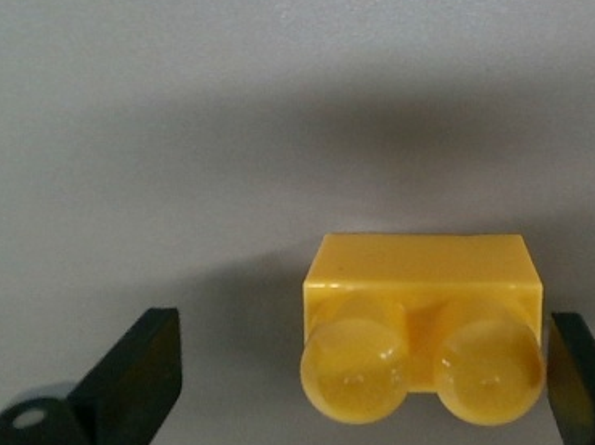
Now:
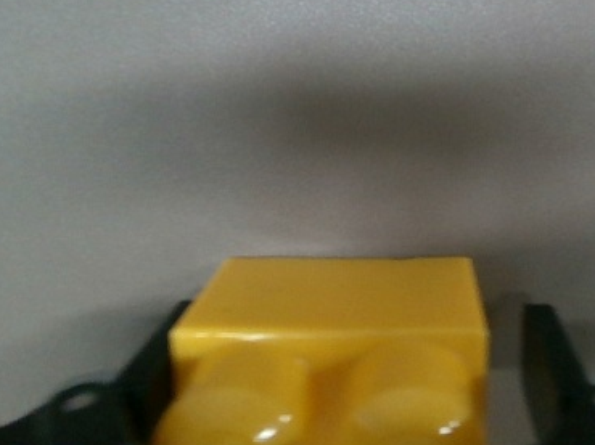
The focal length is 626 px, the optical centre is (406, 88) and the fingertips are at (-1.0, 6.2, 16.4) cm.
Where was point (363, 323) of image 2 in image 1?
[445, 279]
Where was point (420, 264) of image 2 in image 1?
[483, 238]
